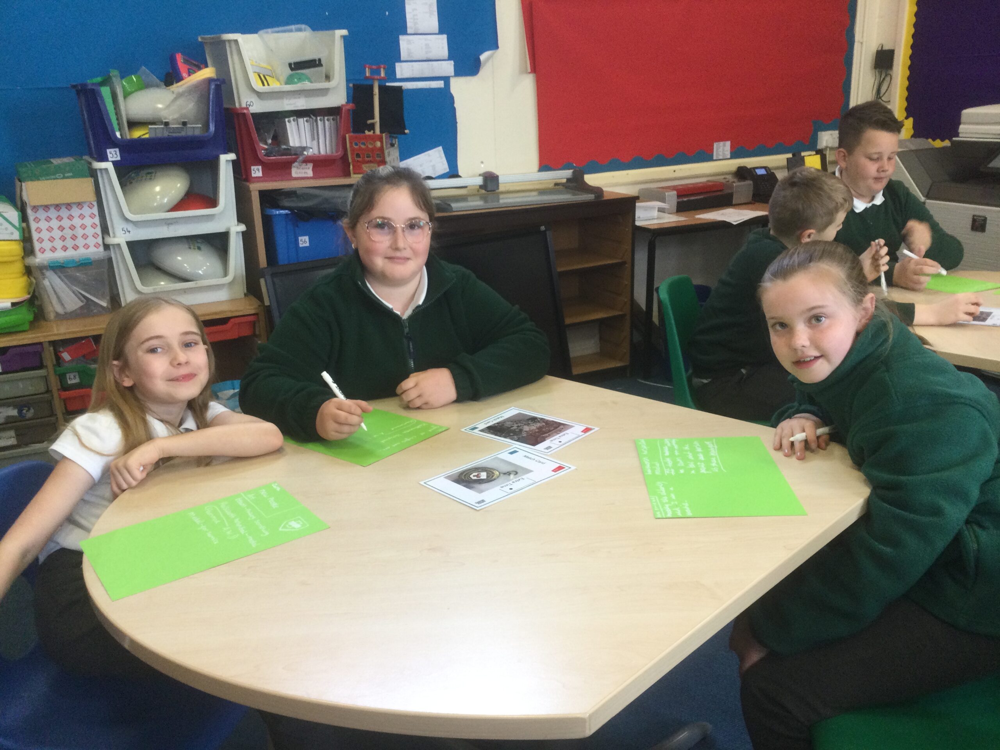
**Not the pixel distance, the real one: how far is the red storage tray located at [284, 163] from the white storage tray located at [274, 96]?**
My estimate is 0.17 meters.

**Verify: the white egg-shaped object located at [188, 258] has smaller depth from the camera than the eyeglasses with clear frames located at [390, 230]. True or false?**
false

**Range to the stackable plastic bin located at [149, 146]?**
Somewhere near 2.74 meters.

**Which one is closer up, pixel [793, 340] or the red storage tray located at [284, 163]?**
The closer one is pixel [793, 340].

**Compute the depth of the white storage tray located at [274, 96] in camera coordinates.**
2.87 meters or so.

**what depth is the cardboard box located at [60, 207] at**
I'd say 2.76 meters.

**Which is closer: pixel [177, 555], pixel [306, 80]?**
Pixel [177, 555] is nearer.

